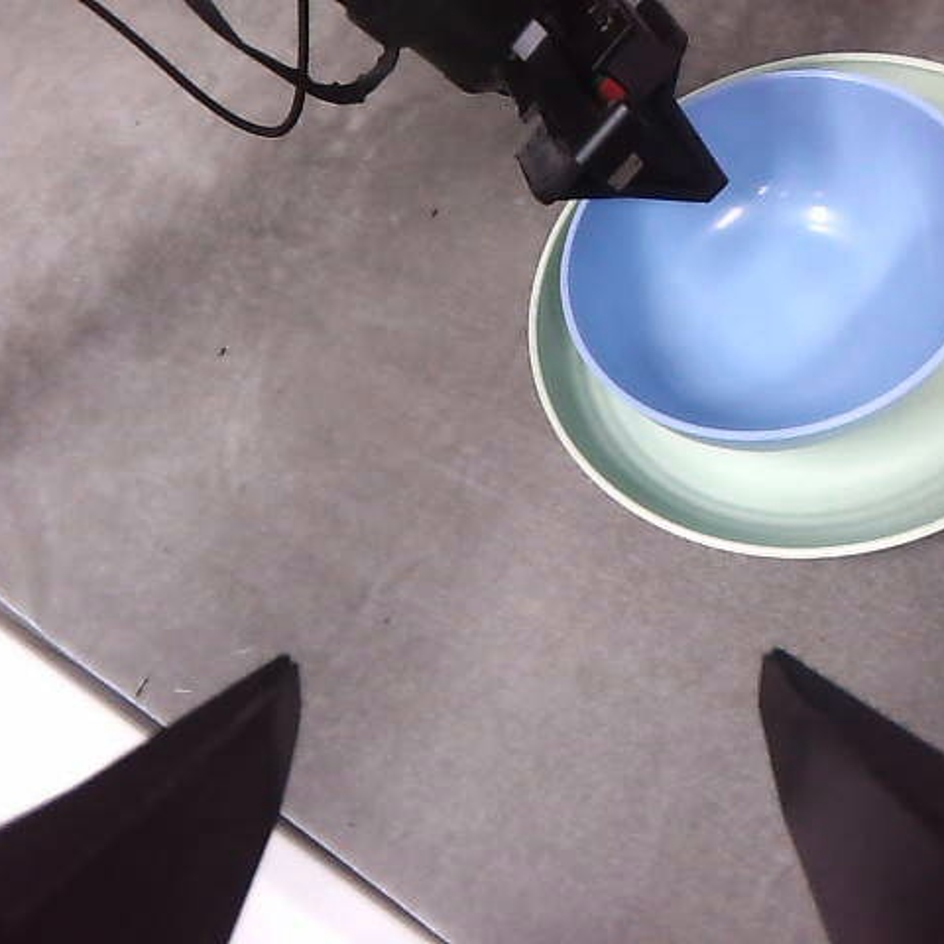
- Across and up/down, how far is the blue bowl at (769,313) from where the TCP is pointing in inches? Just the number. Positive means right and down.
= 3.6, -0.2
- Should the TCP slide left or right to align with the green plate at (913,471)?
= right
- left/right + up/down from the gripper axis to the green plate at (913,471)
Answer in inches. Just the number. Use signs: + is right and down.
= 5.1, 1.5
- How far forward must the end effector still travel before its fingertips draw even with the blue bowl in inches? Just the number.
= 9.3
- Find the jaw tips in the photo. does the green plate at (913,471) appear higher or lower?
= higher
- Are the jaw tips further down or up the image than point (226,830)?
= up
